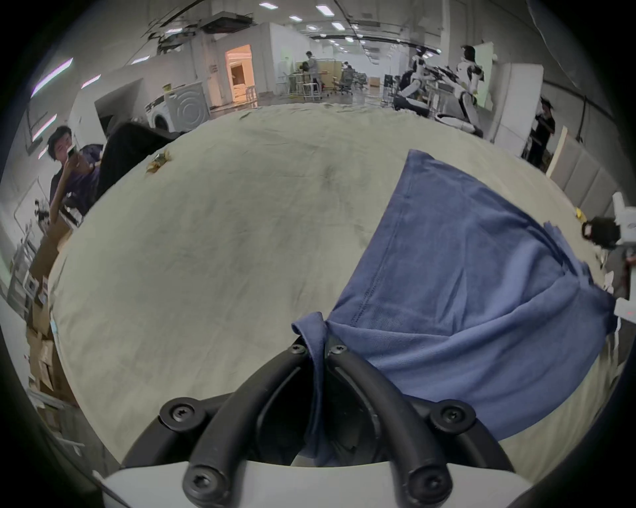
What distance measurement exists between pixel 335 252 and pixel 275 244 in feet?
0.175

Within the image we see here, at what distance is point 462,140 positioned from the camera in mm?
444

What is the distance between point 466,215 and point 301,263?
209 mm

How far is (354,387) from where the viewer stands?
6.2 cm

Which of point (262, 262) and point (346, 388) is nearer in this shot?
point (346, 388)

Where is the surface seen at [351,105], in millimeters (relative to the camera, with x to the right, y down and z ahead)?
(139, -630, 628)

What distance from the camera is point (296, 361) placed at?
0.079 meters

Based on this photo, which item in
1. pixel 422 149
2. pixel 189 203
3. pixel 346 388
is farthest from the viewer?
pixel 422 149

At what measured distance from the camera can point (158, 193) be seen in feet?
0.820

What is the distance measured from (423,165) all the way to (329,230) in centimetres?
21.4

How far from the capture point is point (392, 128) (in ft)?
1.324

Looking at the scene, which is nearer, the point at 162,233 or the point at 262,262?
the point at 262,262

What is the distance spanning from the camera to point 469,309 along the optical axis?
12.1cm

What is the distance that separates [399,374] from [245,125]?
0.666m

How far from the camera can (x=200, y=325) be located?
0.396 feet

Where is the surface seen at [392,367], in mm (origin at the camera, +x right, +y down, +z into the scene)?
(47, 72, 100)

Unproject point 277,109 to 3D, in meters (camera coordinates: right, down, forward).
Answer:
(-0.170, -0.606, 0.620)

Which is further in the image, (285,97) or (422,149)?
(285,97)

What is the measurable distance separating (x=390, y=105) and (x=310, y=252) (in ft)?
15.415

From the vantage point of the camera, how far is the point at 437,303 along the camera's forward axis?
0.127 metres

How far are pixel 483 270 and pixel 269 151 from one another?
0.357 metres

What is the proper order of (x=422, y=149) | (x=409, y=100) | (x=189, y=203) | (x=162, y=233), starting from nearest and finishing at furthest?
(x=162, y=233) → (x=189, y=203) → (x=422, y=149) → (x=409, y=100)

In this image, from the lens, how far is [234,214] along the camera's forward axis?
0.193 meters
